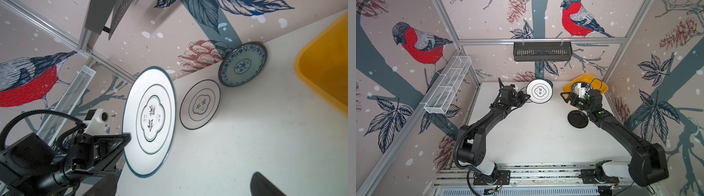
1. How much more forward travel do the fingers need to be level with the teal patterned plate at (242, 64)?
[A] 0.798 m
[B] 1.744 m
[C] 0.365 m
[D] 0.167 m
[C] 0.365 m
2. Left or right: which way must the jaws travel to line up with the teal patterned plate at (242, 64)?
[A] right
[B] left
[A] right
